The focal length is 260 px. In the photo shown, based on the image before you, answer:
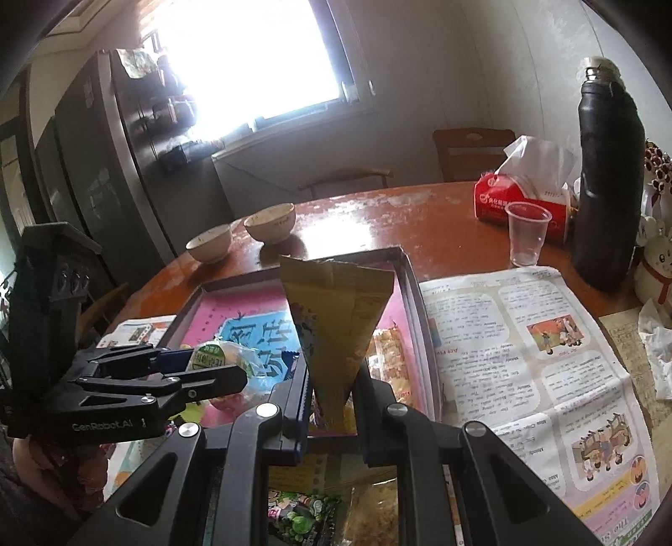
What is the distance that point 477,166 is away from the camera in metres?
0.911

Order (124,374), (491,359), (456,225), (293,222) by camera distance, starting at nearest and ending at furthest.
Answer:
(124,374), (491,359), (456,225), (293,222)

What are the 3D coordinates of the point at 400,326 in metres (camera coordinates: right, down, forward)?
(0.064, 0.031, 0.239)

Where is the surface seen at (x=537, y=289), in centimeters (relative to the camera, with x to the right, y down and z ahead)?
(24.4, -0.5, 23.7)

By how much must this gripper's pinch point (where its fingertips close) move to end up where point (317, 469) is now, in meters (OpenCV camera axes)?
(-0.013, 0.093, 0.029)

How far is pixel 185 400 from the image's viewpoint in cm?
11.8

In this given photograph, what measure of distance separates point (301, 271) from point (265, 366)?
0.194 metres

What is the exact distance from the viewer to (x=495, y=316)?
22.8 cm

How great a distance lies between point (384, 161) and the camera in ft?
3.799

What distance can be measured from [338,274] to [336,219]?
520 mm

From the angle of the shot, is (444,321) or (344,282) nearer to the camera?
(344,282)

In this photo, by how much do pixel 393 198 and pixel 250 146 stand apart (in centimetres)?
99.9

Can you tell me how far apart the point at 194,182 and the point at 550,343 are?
1.369 m

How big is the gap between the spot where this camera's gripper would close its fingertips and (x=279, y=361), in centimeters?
12.9

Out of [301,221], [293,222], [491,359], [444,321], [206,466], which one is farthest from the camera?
[301,221]

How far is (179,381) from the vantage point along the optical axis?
11.7 cm

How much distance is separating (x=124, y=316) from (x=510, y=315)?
715 millimetres

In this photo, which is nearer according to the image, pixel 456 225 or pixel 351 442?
pixel 351 442

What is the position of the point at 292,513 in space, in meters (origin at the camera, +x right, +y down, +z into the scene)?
(-0.025, 0.134, 0.113)

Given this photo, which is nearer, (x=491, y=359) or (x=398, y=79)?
(x=491, y=359)

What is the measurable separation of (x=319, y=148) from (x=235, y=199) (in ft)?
1.832

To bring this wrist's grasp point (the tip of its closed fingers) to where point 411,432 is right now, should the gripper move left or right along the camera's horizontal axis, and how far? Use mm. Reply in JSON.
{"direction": "right", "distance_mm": 22}

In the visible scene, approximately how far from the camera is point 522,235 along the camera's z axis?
25.3 cm

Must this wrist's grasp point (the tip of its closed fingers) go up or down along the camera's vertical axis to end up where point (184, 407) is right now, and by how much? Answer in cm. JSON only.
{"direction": "down", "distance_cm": 2.7}

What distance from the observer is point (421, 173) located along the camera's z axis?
1159 millimetres

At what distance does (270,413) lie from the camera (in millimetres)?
76

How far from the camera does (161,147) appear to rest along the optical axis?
78.2 centimetres
